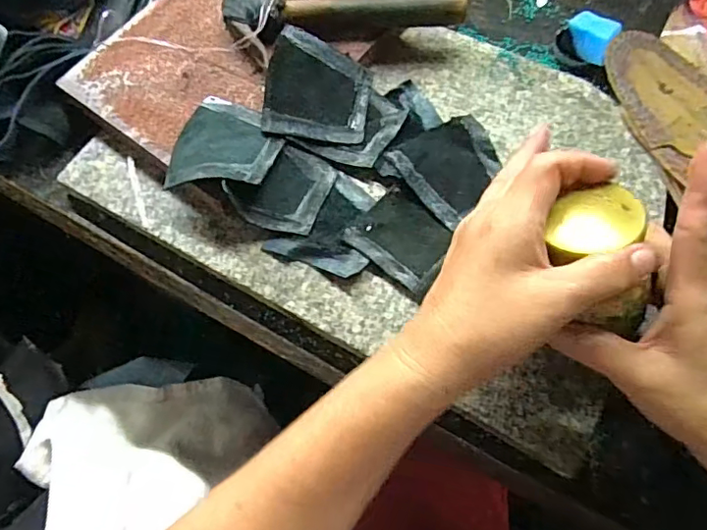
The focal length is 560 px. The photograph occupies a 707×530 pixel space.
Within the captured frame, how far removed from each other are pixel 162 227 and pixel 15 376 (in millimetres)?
283

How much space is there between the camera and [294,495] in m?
0.266

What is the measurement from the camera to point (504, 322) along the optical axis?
25.1cm

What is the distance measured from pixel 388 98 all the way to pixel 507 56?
0.347 feet

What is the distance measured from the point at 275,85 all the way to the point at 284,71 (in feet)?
0.041

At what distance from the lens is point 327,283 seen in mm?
371

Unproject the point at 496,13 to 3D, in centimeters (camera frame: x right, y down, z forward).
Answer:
(12.7, -22.4, 49.0)

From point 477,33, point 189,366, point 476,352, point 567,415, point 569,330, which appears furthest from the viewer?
point 189,366

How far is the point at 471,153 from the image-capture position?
0.400 meters

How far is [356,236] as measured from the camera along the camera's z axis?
1.229 ft

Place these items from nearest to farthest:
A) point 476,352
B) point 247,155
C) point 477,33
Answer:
1. point 476,352
2. point 247,155
3. point 477,33

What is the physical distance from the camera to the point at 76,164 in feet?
1.380

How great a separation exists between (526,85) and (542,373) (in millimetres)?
225

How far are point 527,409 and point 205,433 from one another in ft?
1.087

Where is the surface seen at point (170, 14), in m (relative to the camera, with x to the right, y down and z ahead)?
(-0.151, -0.207, 0.451)

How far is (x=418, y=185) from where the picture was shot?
384mm

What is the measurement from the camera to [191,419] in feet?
1.805

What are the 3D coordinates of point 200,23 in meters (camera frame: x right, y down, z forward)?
(-0.124, -0.196, 0.443)

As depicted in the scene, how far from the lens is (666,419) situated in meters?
0.278

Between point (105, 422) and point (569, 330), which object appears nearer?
point (569, 330)

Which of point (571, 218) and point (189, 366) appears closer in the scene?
point (571, 218)

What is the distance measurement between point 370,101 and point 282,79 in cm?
6.8

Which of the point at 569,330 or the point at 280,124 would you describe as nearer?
the point at 569,330
